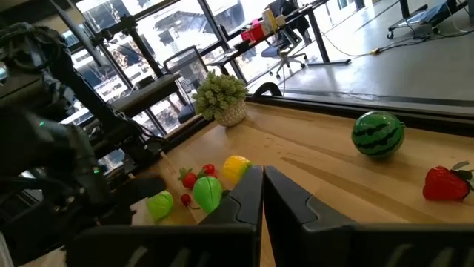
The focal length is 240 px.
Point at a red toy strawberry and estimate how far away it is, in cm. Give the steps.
Location: (448, 186)
Edge pixels: (447, 169), (447, 199)
Span in the image = 199 - 169 = 30 px
Physical span ≈ 2.9 cm
Depth = focal length × physical span / span in the image = 240 × 2.9 / 30 = 23.2 cm
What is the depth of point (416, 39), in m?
2.796
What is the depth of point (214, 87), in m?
0.630
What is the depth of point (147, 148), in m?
0.738
